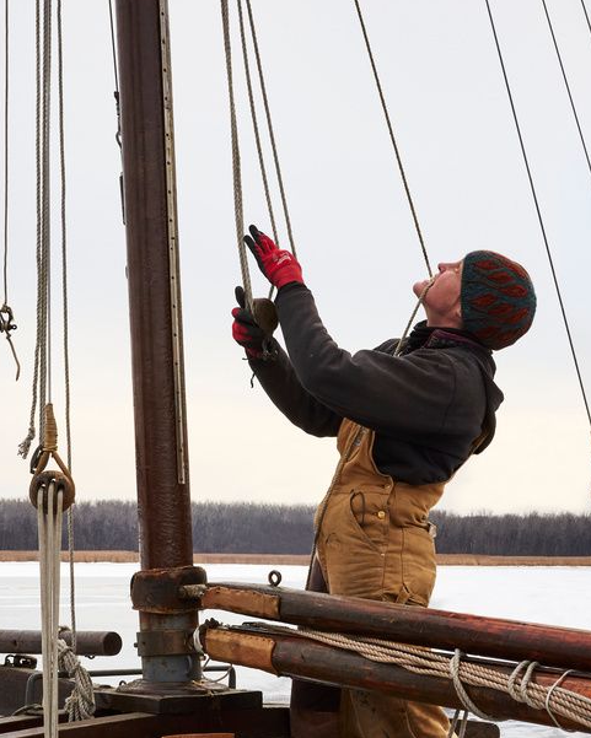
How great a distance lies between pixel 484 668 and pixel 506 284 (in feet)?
3.83

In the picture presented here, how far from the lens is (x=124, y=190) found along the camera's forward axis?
3442 mm

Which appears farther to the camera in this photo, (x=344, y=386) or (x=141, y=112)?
(x=141, y=112)

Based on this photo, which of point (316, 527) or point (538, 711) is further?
point (316, 527)

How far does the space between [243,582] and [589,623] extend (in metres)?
11.5

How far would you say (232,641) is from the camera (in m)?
2.78

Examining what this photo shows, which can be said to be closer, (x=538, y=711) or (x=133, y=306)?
(x=538, y=711)

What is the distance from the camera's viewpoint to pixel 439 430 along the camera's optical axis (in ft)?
9.79

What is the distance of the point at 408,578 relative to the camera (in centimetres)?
299

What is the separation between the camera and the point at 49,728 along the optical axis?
2303mm

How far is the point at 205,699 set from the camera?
3065 millimetres

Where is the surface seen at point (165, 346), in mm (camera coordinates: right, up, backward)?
(-338, 57, -3318)

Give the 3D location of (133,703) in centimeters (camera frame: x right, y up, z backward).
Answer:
(-39, -81, -305)

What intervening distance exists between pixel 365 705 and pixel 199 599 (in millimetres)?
492

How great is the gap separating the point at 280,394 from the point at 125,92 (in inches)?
35.9

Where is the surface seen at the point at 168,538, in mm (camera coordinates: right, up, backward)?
(-322, -432, -3220)

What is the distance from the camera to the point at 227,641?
2797mm

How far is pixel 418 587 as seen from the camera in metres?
3.02

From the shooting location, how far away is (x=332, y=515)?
10.0 ft

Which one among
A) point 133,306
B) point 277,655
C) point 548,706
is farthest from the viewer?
point 133,306

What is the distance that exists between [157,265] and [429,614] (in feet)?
4.45

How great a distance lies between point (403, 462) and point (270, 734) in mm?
784

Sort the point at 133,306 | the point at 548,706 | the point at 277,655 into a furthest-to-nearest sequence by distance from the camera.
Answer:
the point at 133,306, the point at 277,655, the point at 548,706
